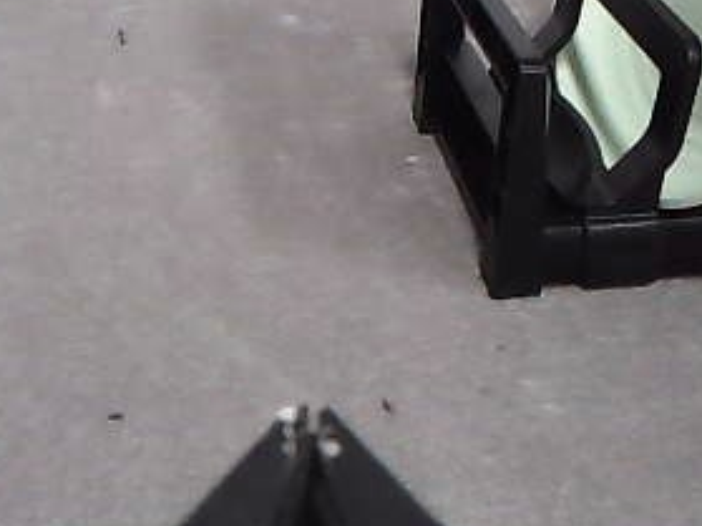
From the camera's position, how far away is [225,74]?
0.482 meters

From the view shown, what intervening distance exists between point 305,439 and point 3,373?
0.222m

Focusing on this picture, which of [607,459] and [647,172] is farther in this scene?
[647,172]

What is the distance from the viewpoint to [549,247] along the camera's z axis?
355 millimetres

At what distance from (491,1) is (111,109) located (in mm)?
176

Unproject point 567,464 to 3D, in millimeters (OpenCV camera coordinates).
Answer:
(56, 52, 303)

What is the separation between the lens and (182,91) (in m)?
0.468

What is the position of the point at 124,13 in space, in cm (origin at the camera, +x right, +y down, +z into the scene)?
(-10.6, -11.7, 52.9)

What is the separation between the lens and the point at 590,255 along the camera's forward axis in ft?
1.175

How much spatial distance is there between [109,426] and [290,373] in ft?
0.175

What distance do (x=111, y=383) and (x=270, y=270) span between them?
0.070 metres

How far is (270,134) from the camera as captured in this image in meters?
0.440

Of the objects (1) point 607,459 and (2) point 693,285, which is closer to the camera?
(1) point 607,459

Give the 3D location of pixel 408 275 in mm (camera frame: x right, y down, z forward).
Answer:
(19, 4, 369)

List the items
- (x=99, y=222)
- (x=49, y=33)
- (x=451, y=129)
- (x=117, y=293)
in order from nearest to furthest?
(x=117, y=293) → (x=99, y=222) → (x=451, y=129) → (x=49, y=33)

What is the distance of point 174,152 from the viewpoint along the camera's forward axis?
1.401 feet

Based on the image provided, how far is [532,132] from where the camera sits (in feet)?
1.065

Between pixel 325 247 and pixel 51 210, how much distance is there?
0.097 meters

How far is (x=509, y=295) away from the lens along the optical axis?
360mm

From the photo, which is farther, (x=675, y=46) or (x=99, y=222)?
(x=99, y=222)

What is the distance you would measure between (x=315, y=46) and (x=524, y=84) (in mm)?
207

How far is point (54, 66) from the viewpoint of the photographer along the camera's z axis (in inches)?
19.00

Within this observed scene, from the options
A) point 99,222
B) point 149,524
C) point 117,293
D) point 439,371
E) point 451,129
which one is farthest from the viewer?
point 451,129
